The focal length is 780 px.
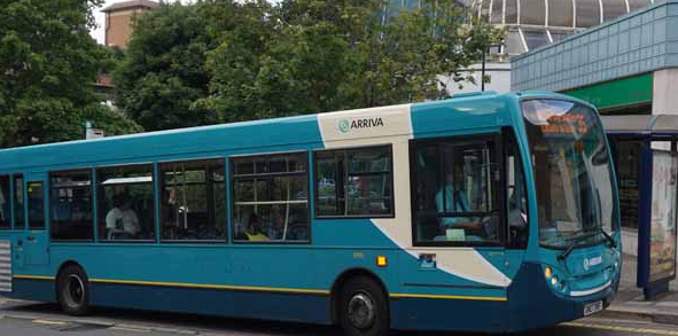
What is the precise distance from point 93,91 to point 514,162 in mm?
20442

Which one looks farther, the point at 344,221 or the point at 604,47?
the point at 604,47

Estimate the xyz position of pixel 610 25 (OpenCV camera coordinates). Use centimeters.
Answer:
(610, -319, 1766)

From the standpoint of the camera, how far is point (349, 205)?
9.33 m

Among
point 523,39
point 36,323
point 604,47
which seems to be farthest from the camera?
point 523,39

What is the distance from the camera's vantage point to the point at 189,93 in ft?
110

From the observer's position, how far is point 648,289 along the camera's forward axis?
434 inches

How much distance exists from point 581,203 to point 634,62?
927 centimetres

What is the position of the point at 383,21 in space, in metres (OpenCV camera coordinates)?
(1.14, -3.76, 20.00)

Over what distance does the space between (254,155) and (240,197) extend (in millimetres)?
622

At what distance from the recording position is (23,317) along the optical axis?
42.7 feet

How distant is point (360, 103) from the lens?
662 inches

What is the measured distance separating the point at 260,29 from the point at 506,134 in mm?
9963

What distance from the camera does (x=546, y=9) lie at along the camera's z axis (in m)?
31.5

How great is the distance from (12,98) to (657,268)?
19198mm

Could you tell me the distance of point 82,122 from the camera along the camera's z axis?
962 inches

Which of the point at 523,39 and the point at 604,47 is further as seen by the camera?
the point at 523,39

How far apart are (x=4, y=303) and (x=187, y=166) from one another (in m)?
6.63

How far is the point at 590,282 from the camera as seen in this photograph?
8483 mm

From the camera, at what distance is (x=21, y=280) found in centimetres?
1357

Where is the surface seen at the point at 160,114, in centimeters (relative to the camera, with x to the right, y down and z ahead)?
(-774, -233, 3364)

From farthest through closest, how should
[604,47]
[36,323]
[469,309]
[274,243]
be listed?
[604,47] → [36,323] → [274,243] → [469,309]
